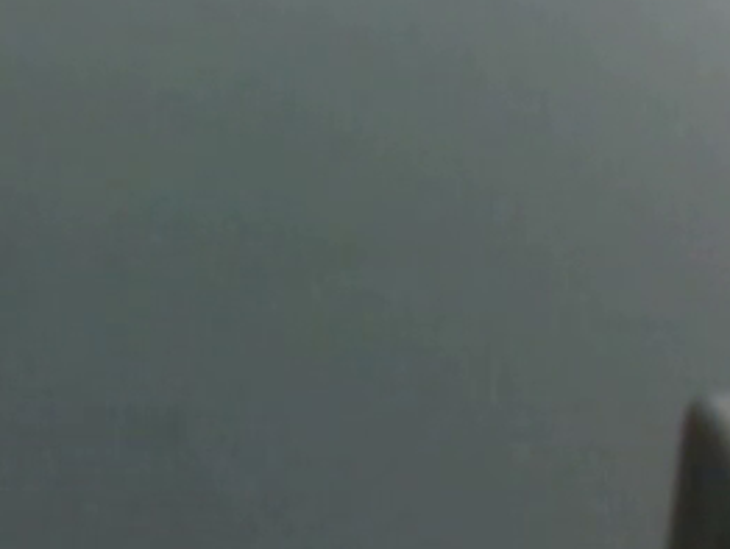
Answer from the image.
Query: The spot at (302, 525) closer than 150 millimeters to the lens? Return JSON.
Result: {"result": false}
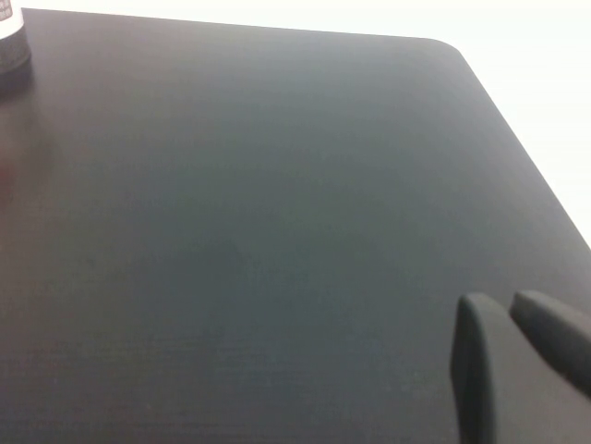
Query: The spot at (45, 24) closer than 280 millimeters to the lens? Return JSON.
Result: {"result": false}
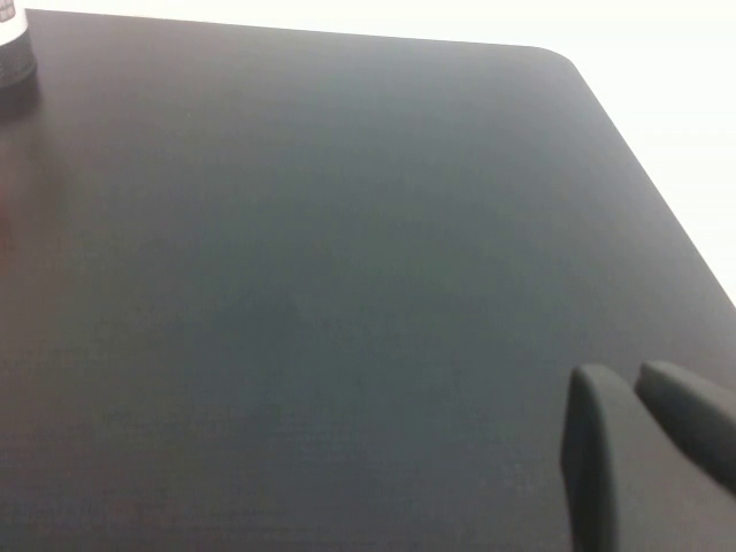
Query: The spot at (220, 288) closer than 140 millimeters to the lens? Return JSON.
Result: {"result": false}
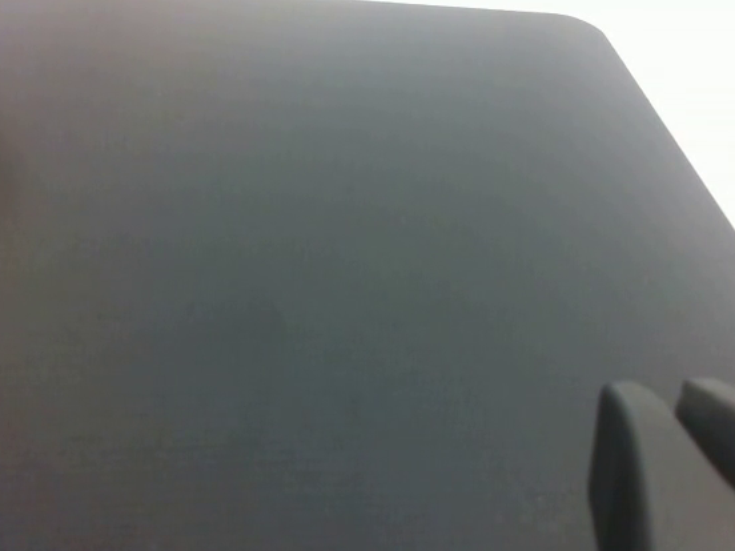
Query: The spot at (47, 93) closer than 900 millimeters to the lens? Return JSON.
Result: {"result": true}
